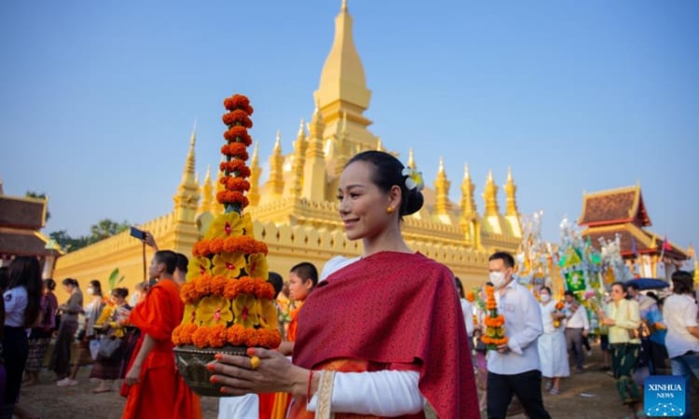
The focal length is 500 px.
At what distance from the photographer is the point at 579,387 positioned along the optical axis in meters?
8.30

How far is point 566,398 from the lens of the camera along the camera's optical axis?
7.27m

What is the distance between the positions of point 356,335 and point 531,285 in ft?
40.6

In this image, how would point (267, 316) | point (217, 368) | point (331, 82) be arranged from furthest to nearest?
1. point (331, 82)
2. point (267, 316)
3. point (217, 368)

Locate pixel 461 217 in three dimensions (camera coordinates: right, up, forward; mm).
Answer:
(4657, -329, 20547)

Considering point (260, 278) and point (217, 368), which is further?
point (260, 278)

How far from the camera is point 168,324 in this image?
381 cm

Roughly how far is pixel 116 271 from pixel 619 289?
37.2 ft

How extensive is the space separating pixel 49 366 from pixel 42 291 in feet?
16.7

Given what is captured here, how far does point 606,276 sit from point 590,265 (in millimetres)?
1361

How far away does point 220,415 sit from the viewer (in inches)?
151

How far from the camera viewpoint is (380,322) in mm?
1575

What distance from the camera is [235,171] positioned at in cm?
177

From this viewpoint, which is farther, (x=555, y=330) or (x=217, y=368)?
(x=555, y=330)

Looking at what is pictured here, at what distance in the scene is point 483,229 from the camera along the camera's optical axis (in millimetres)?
21859

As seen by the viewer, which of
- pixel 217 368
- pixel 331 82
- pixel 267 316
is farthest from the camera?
pixel 331 82

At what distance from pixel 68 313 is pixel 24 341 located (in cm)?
487

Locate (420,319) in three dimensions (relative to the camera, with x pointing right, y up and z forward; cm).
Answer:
(22, -34, 154)

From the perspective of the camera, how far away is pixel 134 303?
366 inches

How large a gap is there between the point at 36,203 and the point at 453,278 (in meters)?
26.9

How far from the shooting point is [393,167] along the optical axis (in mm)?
1868

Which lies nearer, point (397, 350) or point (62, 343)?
point (397, 350)

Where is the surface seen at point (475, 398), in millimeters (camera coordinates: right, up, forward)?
(417, -626, 1637)
